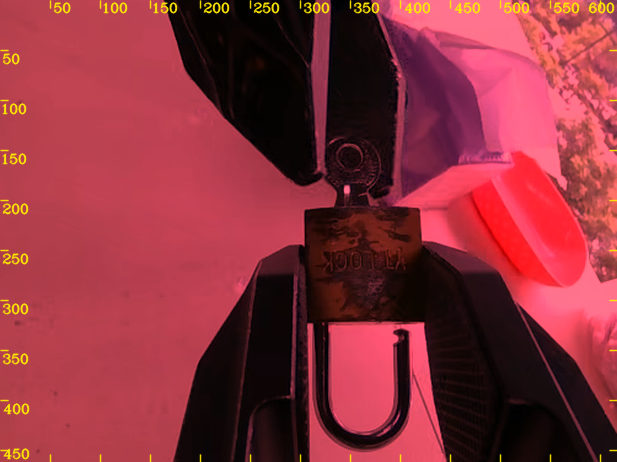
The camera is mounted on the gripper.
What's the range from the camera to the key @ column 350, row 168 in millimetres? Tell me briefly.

Looks like 107mm.

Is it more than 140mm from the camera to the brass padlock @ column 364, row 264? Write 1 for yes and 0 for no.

0

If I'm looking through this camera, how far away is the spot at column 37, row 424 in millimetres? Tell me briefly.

144mm or so.

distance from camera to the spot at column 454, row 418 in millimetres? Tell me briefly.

About 74mm.

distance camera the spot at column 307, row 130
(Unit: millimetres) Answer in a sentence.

The camera is 92mm from the spot at column 307, row 130.

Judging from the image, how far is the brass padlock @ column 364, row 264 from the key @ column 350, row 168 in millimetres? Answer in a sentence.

That's roughly 24mm.

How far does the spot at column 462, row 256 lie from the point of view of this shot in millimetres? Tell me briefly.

Approximately 88mm.

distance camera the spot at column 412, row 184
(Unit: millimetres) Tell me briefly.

Somewhere near 315mm.

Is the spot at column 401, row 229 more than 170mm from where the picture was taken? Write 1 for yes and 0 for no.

0

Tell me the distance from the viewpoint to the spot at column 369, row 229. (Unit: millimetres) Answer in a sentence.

I'd estimate 95mm.

